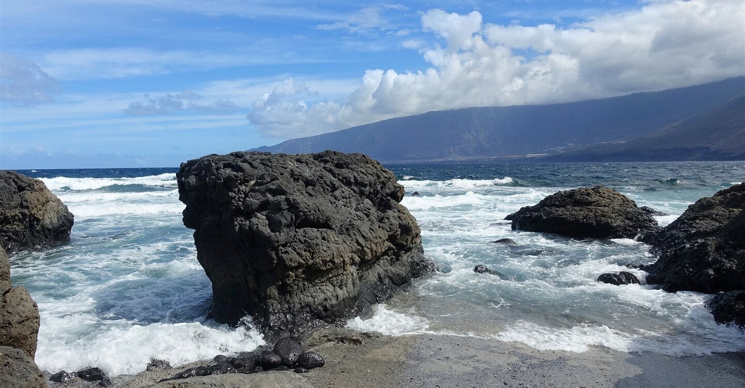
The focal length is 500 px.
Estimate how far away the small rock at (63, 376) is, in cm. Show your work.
Edges: (51, 381), (75, 372)
Physical size ≈ 33.0 cm
Size in the image = √((75 - 51)² + (381 - 372)²) = 26 px
Distance from the camera = focal length × physical size / size in the image = 500 × 33.0 / 26 = 634.6 cm
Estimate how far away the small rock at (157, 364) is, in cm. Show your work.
Edges: (146, 369), (172, 367)
Physical size ≈ 36.0 cm
Size in the image = √((172 - 146)² + (369 - 367)²) = 26 px
Distance from the camera = focal length × physical size / size in the image = 500 × 36.0 / 26 = 692.3 cm
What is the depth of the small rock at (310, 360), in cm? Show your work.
Edges: (297, 361), (324, 361)
Physical size ≈ 37.5 cm
Size in the image = 324 - 297 = 27 px
Distance from the camera = focal length × physical size / size in the image = 500 × 37.5 / 27 = 694.4 cm
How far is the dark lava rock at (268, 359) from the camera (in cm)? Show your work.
Edges: (258, 360), (281, 360)
Physical size ≈ 31.5 cm
Size in the image = 281 - 258 = 23 px
Distance from the camera = focal length × physical size / size in the image = 500 × 31.5 / 23 = 684.8 cm
